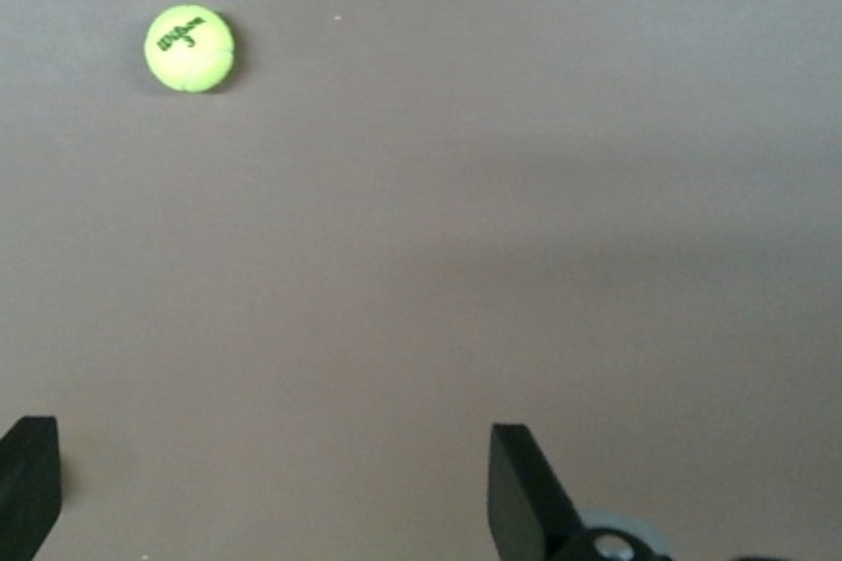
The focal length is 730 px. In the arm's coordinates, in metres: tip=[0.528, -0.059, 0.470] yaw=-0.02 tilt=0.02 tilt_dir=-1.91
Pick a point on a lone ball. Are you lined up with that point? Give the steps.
Lone ball: pixel (187, 48)
Spot straight below the gripper: (314, 198)
Offset right in the picture ≈ -0.094 m
Offset up in the picture ≈ 0.127 m
Picture right, in the arm's axes = (cos(yaw), sin(yaw)) = (cos(-0.02), sin(-0.02)) = (1.000, -0.020)
Picture up, in the arm's axes = (-sin(yaw), cos(yaw)) = (0.020, 1.000)
Move = offset right * picture right + offset up * picture up = -0.094 * (1.000, -0.020) + 0.127 * (0.020, 1.000) = (-0.091, 0.129) m
New position = tip + move = (0.528, -0.059) + (-0.091, 0.129) = (0.437, 0.070) m
Length of the move = sqrt((-0.091)^2 + 0.129^2) = 0.158 m
Lined up (within 0.02 m)? 0.158 >= 0.02, so no
